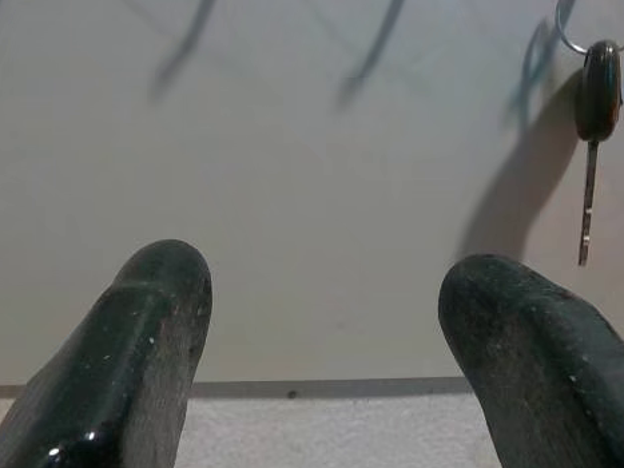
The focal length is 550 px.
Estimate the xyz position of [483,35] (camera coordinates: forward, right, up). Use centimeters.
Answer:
(19.5, 6.1, 7.0)

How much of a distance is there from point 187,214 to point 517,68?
13.1 centimetres

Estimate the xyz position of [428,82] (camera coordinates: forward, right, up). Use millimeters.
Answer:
(197, 42, 54)

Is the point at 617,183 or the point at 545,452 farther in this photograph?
the point at 617,183

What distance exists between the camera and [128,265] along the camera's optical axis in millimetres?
92

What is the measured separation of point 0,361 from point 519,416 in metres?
0.196

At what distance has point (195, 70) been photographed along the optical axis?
18.1 cm

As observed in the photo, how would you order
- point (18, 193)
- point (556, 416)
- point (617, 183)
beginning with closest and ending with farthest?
point (556, 416) < point (18, 193) < point (617, 183)

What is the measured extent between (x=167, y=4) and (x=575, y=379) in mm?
160

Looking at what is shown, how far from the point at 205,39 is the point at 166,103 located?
0.025m

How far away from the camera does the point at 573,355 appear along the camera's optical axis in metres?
0.068

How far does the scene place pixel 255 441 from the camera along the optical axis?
0.243 metres

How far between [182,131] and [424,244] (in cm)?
10.1

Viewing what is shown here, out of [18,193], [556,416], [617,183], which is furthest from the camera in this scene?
[617,183]

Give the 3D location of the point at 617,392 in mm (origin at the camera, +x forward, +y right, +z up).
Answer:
(62, 34, -18)

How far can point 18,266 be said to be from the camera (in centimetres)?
19.2

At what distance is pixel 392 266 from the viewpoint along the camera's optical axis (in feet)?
0.715

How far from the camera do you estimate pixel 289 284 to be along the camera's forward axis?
0.698ft

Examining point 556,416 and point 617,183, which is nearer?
point 556,416

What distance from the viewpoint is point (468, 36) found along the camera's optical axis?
19.4cm

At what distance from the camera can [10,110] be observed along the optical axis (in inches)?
6.87

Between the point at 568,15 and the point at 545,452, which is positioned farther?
the point at 568,15

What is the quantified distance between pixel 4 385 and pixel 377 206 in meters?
0.161
